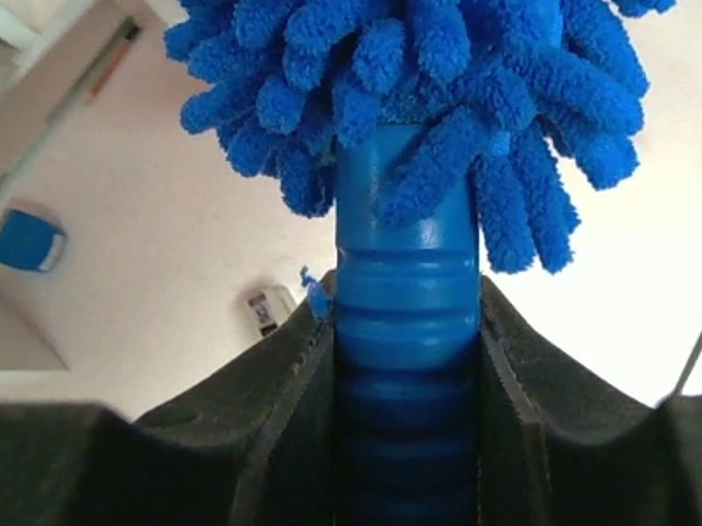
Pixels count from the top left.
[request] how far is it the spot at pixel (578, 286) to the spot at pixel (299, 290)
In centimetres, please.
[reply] Straight line: 20.5 centimetres.
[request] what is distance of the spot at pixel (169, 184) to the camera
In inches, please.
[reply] Maybe 22.1 inches.
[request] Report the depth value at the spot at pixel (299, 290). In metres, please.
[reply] That's 0.526 metres.
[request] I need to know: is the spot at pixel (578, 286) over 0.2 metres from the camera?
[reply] yes
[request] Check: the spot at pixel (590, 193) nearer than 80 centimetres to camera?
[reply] yes
